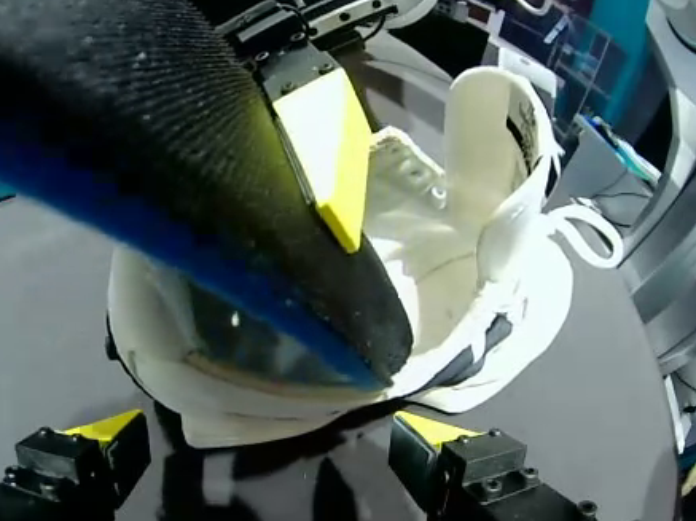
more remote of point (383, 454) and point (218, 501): Point (383, 454).
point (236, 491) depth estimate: 13.6 cm.
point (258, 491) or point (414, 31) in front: Point (258, 491).
